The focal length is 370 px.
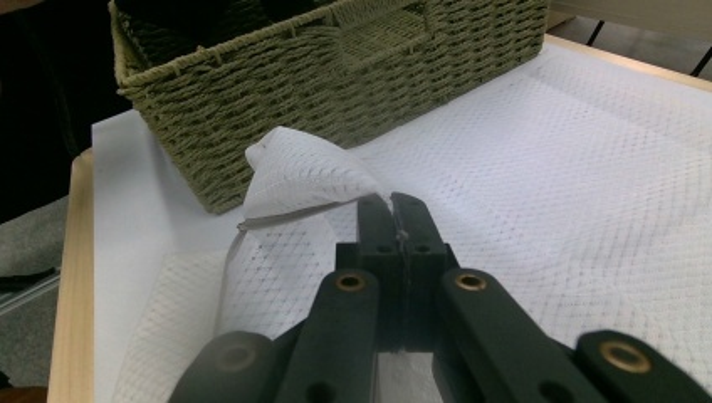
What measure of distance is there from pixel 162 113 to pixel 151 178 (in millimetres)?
143

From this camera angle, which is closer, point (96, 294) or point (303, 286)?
point (303, 286)

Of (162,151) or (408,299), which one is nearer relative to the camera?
(408,299)

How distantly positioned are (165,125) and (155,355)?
0.148 m

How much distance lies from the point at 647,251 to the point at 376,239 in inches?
8.20

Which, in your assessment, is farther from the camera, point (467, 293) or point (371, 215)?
point (371, 215)

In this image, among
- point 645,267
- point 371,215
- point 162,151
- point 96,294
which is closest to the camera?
point 371,215

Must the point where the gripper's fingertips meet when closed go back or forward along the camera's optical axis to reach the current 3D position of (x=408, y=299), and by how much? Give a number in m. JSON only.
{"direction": "back", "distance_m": 0.027}

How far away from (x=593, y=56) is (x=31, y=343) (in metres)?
1.480

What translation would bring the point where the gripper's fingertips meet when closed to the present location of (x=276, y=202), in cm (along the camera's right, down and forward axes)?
(-4.8, -0.6, 7.0)

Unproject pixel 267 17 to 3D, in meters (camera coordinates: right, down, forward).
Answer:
(-0.116, -0.243, 0.482)

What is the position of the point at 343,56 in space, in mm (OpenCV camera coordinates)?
(-9, -112, 283)

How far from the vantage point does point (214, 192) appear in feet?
0.952

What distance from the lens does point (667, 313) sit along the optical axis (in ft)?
0.622

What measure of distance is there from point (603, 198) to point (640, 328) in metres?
0.092

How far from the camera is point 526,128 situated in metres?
0.309

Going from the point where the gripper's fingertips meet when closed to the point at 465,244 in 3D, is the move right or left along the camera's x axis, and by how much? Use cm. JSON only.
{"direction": "right", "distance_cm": 6.4}

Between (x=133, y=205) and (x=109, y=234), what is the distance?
34 millimetres

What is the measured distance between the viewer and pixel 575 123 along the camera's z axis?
0.989 feet

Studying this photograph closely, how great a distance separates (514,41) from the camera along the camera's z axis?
0.352 meters

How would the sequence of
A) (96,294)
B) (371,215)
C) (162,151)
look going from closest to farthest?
(371,215)
(96,294)
(162,151)

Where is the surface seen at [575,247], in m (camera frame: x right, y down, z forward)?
(0.136, 0.029, 0.225)

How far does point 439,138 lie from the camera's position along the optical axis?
319 mm

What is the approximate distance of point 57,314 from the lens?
0.281 meters

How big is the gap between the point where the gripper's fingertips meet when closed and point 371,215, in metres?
0.005

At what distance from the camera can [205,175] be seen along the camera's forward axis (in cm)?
28.0

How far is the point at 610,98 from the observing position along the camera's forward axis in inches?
12.37
